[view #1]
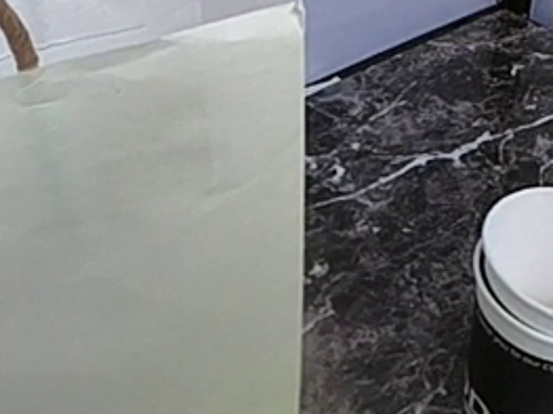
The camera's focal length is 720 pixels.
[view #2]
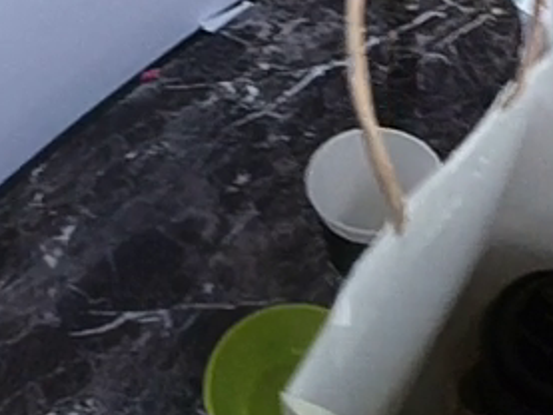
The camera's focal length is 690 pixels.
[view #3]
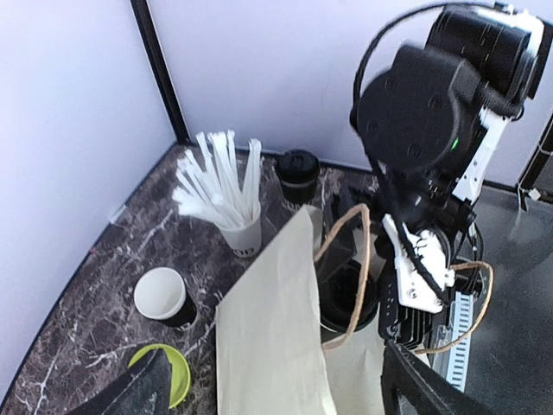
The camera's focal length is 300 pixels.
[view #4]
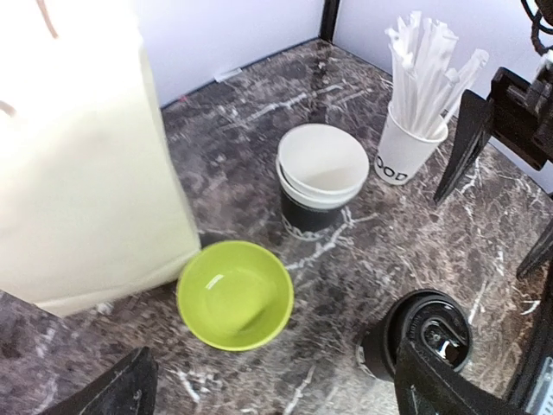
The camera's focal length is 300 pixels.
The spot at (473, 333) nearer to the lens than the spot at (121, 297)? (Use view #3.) yes
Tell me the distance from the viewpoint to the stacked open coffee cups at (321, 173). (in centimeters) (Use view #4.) The depth is 28.6 cm.
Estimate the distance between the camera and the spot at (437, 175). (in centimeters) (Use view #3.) 19.0 cm.
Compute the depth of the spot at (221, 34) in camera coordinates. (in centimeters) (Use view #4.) I'd say 50.9 cm.
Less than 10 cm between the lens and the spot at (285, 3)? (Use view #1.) no
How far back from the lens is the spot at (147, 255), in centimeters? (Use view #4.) 25.2 cm or so.
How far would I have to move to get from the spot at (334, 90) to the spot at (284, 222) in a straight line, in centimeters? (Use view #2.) approx 15.9 cm
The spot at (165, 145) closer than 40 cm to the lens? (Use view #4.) yes
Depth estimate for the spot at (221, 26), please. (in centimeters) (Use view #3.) The depth is 61.0 cm.
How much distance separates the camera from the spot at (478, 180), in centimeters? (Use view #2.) 28.0 cm, roughly.
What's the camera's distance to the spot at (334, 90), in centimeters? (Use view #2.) Roughly 64.4 cm from the viewpoint.
